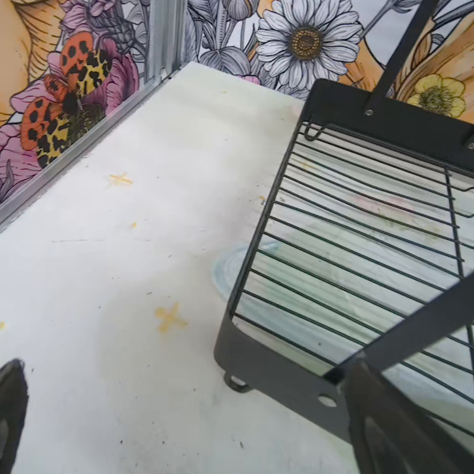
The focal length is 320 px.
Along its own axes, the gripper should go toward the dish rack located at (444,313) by 8 cm right and 2 cm up.
